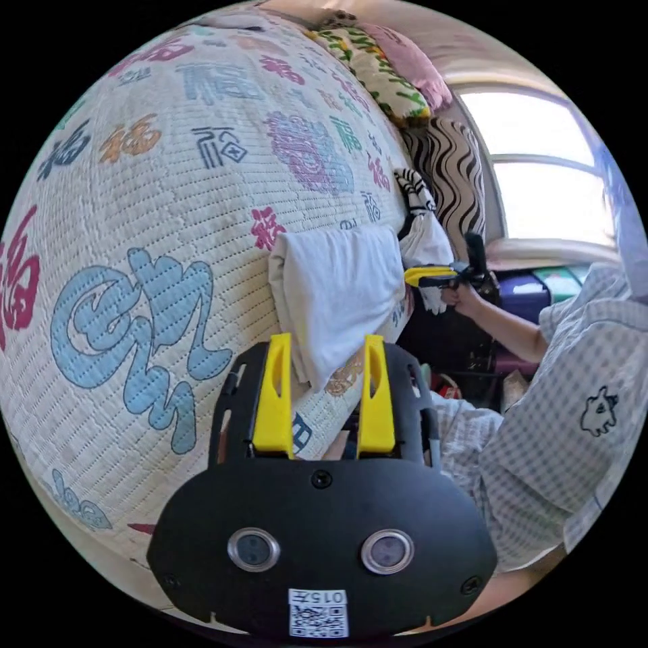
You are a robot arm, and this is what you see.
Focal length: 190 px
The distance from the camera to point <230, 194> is 0.135 m.
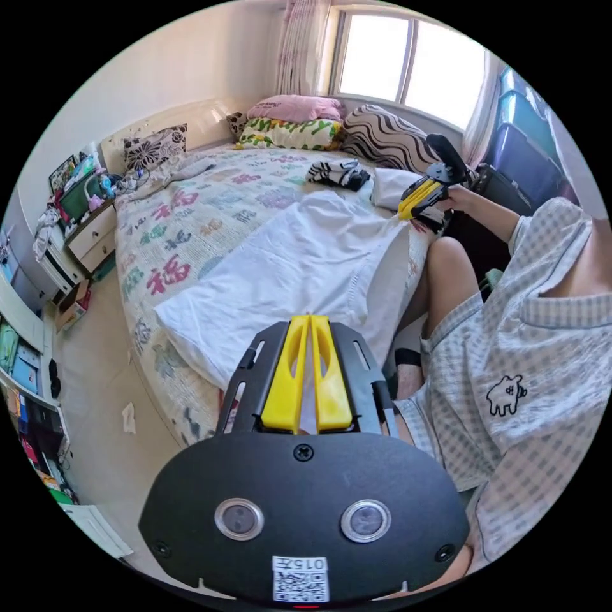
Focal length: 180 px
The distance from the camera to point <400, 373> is 0.462 m.
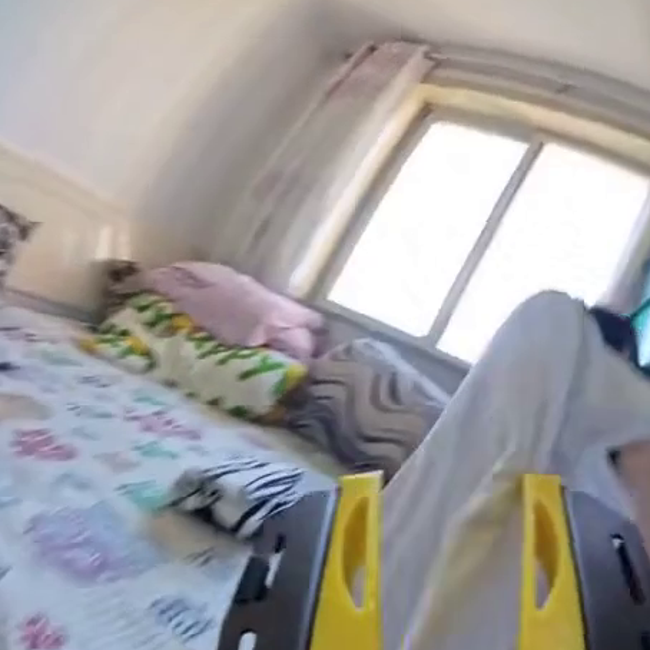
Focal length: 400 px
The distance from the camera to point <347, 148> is 2.214 m.
